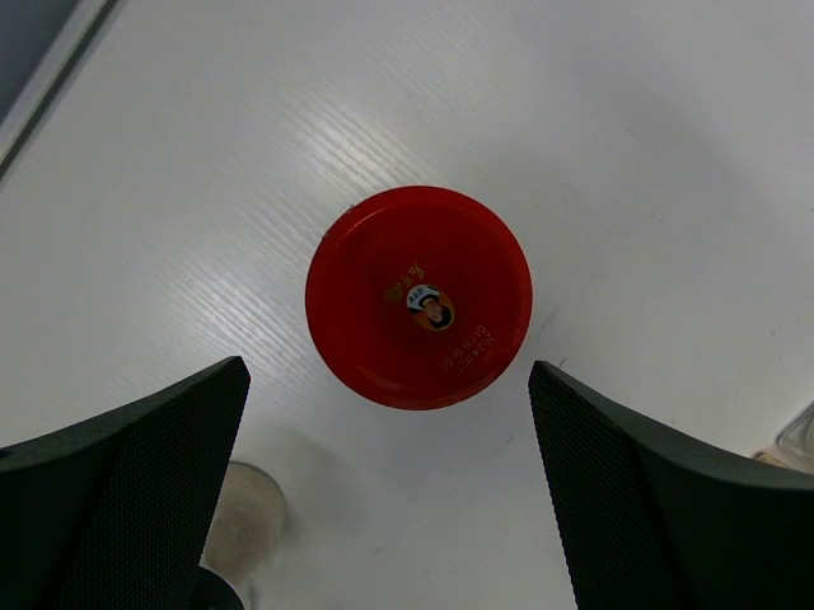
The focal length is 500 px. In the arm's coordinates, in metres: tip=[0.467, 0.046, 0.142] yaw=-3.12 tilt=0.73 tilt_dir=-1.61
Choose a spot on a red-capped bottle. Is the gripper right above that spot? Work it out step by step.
Red-capped bottle: at (417, 295)
Spot straight below the gripper: (385, 367)
Gap right in the picture ≈ 0.009 m
Gap up in the picture ≈ 0.023 m
Picture right, in the arm's axes = (cos(yaw), sin(yaw)) = (cos(-3.12), sin(-3.12)) = (-1.000, -0.022)
Picture up, in the arm's axes = (-sin(yaw), cos(yaw)) = (0.022, -1.000)
Move = gap right * picture right + gap up * picture up = 0.009 * (-1.000, -0.022) + 0.023 * (0.022, -1.000) = (-0.008, -0.023) m
Goal = tip + move = (0.467, 0.046) + (-0.008, -0.023) = (0.459, 0.023) m
Distance to move = sqrt((-0.008)^2 + (-0.023)^2) = 0.024 m
Lined up (within 0.02 m)? 0.024 >= 0.02, so no
